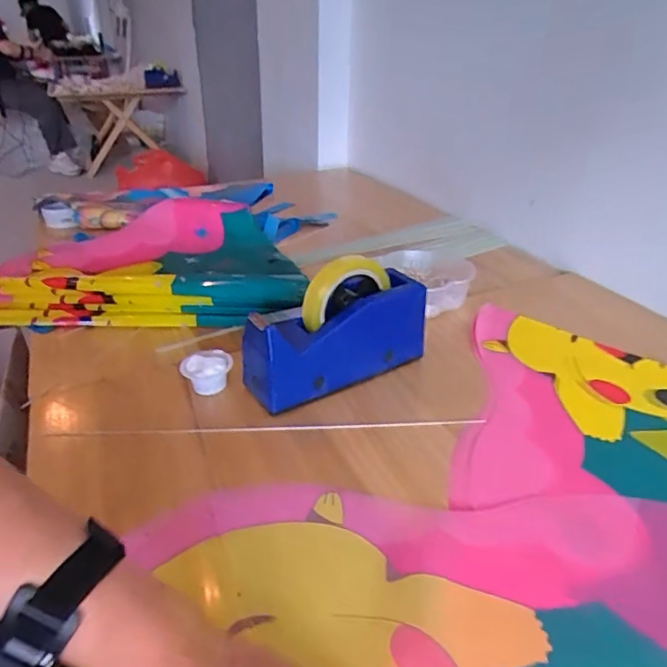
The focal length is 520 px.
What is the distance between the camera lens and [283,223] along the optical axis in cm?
103.4

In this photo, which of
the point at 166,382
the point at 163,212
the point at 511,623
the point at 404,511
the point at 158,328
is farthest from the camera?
the point at 163,212

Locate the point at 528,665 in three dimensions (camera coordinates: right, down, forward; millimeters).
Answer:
(121, 207, 325)

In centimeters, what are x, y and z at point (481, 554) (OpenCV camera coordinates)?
(11.0, 16.5, 38.9)

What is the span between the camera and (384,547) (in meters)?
0.396

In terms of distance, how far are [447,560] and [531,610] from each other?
6.3 centimetres

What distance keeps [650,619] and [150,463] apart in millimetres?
412

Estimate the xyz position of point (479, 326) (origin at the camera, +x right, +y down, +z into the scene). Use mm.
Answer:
(188, -10, 674)

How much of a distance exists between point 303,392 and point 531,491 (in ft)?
0.756

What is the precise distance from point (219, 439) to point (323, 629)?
8.35 inches

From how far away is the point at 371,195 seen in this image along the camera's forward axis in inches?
55.40

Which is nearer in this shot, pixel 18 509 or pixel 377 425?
pixel 18 509

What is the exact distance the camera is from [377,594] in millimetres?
363

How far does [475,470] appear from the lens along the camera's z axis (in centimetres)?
46.6

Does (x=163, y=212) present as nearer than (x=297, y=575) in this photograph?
No

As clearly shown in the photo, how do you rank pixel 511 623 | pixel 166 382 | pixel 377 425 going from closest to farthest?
pixel 511 623
pixel 377 425
pixel 166 382

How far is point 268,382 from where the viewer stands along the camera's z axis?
20.57 inches

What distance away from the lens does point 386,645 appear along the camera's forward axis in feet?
1.092

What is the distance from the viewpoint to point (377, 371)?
0.579 metres

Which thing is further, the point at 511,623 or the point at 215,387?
the point at 215,387

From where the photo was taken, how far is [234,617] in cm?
35.3

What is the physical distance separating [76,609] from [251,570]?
138 millimetres

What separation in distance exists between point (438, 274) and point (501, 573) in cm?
47.4
